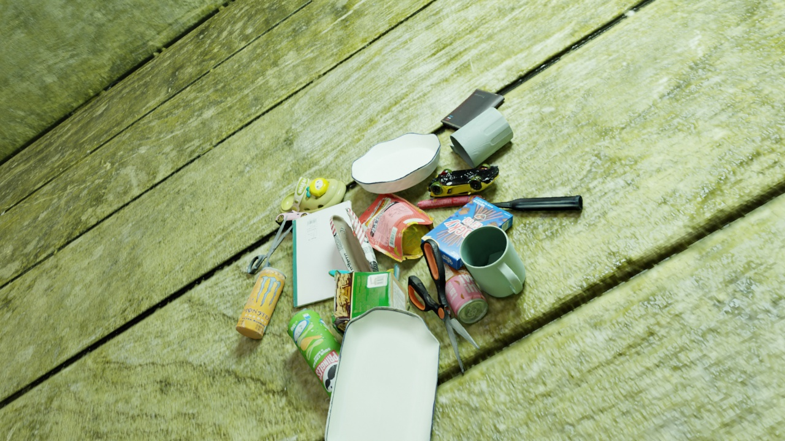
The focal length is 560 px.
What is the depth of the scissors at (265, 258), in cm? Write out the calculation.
Opposite edges: (291, 220), (252, 274)
Actual size across the view ~ 15.2 cm
Size in the image = sqrt((291 - 252)**2 + (274 - 220)**2) = 67 px
Distance = focal length * actual size / size in the image = 560 * 15.2 / 67 = 127.0 cm
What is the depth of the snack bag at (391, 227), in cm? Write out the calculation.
Opposite edges: (359, 217), (422, 253)
Actual size across the view ~ 14.8 cm
Size in the image = sqrt((422 - 359)**2 + (253 - 217)**2) = 73 px
Distance = focal length * actual size / size in the image = 560 * 14.8 / 73 = 113.5 cm
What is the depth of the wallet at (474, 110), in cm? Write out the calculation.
Opposite edges: (443, 124), (498, 94)
Actual size across the view ~ 14.1 cm
Size in the image = sqrt((498 - 443)**2 + (124 - 94)**2) = 63 px
Distance = focal length * actual size / size in the image = 560 * 14.1 / 63 = 125.3 cm
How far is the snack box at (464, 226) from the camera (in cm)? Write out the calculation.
Opposite edges: (444, 261), (506, 210)
Actual size across the view ~ 14.4 cm
Size in the image = sqrt((506 - 444)**2 + (261 - 210)**2) = 80 px
Distance = focal length * actual size / size in the image = 560 * 14.4 / 80 = 100.8 cm
